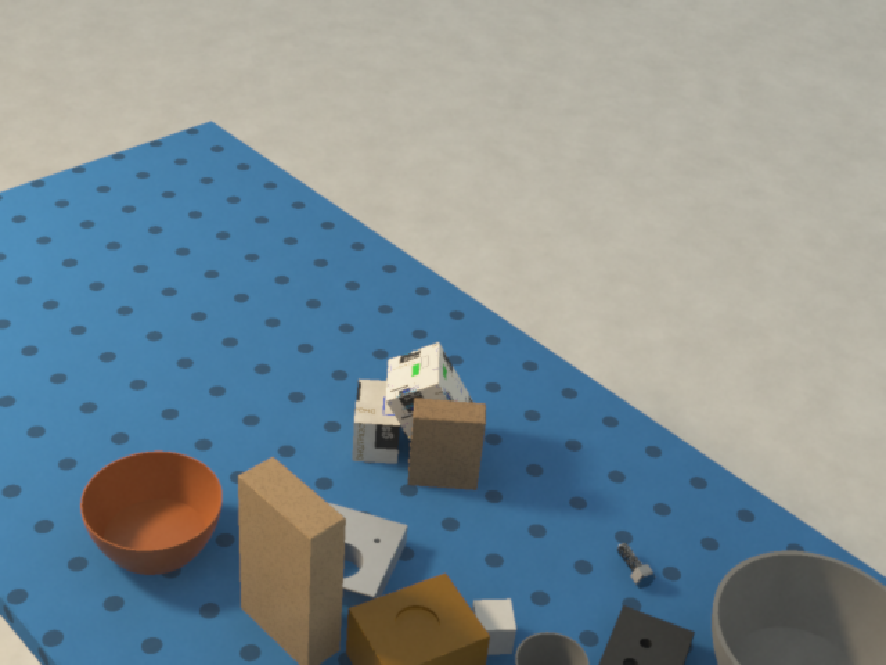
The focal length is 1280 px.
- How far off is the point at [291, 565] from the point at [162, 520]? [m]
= 0.183
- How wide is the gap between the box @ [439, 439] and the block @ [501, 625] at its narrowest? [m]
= 0.135
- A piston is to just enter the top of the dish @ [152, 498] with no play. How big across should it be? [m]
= 0.100
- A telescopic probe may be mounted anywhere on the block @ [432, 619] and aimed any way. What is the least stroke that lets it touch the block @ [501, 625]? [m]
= 0.005
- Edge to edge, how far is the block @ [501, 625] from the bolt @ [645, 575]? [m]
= 0.105
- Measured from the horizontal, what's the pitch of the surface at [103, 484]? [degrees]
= 77
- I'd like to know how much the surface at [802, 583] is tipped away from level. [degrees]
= 72
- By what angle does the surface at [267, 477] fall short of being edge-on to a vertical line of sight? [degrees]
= 90
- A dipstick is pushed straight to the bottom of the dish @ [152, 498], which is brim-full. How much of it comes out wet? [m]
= 0.038
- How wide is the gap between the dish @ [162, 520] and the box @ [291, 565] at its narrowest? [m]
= 0.045
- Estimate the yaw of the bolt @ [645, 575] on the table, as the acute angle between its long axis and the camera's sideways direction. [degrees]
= 66
